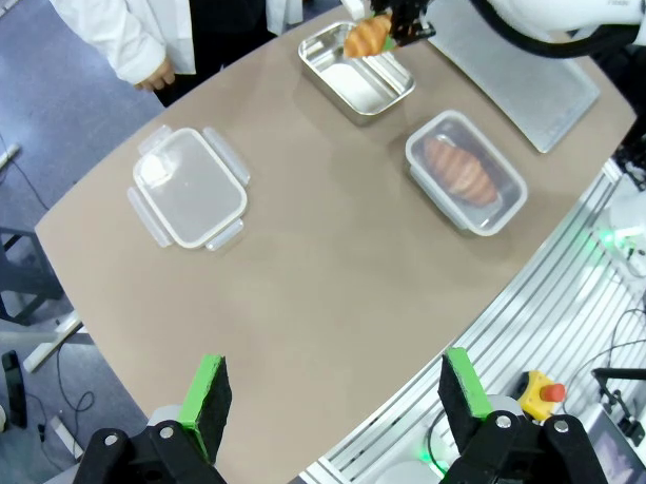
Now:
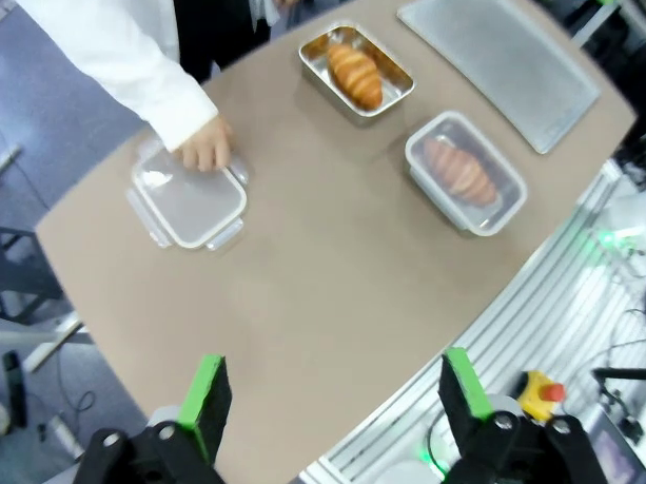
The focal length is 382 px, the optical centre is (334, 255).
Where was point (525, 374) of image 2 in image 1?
[526, 375]
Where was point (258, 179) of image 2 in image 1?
[259, 179]
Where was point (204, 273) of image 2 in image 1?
[204, 273]
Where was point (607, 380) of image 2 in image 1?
[608, 380]
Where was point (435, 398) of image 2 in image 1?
[435, 398]
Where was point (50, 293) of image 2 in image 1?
[49, 293]
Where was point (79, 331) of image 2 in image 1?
[78, 332]
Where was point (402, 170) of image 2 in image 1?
[402, 169]
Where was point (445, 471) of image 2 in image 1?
[445, 471]
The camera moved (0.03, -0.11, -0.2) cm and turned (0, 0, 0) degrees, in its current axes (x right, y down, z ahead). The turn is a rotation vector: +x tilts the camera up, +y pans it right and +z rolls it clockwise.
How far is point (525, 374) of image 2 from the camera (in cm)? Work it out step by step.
In image 1: (526, 375)
Lens distortion: too large to triangulate
Depth by eye ≈ 69.5 cm
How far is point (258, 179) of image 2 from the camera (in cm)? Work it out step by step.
In image 1: (259, 179)
Lens distortion: small
Corrected for the turn = (259, 179) rotated by (0, 0, 0) degrees = (259, 179)
Disparity in x = 259 − 258 = 1 px, too small to triangulate
Depth by eye ≈ 57.8 cm
